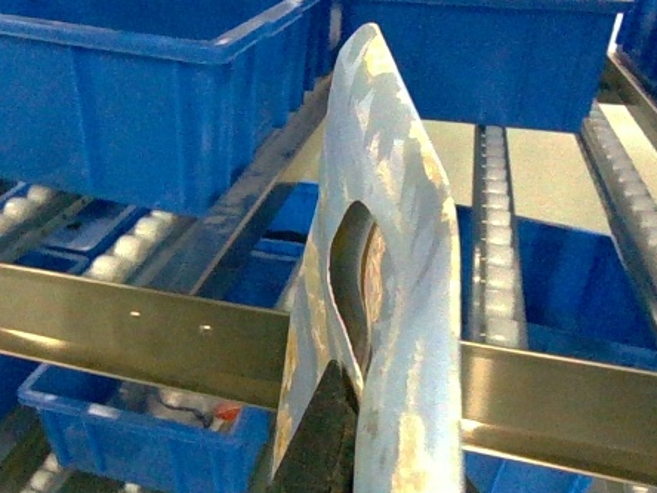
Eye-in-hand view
From the look of it, the spot at (31, 219) is 0.58 meters from the camera.
The range from the camera to the spot at (526, 437) is 0.41 meters.
Relative to the camera, the spot at (88, 449) sits at a depth of 0.87 meters.
